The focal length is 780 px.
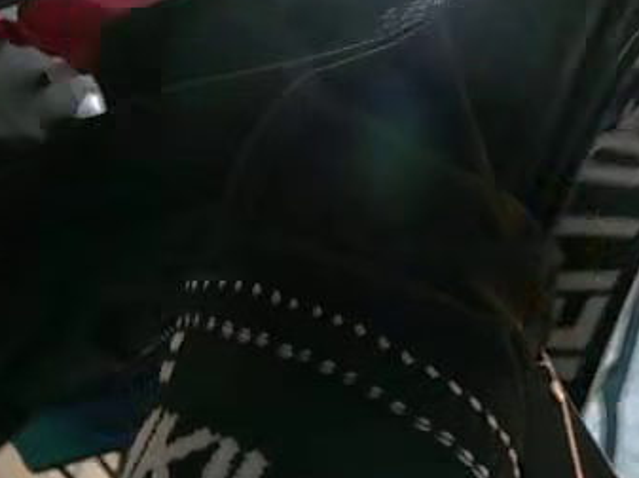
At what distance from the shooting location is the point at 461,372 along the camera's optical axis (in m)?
0.071

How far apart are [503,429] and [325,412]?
1.7cm

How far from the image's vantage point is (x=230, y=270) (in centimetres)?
7.7

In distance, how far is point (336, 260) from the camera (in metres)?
0.076

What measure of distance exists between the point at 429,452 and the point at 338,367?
0.036 feet

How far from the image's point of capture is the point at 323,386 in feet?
0.228

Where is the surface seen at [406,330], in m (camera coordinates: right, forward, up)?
(0.008, 0.072, -0.009)

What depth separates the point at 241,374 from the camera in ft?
0.235

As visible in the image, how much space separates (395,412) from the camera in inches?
2.67

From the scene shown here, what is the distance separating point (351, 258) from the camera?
7.7 centimetres

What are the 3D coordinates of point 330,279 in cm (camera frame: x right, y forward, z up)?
(0.1, 7.5, -0.4)

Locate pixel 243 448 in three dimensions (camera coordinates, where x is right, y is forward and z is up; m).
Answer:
(-0.007, 0.069, -0.019)

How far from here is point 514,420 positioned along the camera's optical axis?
0.071 meters

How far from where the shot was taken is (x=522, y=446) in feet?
0.234
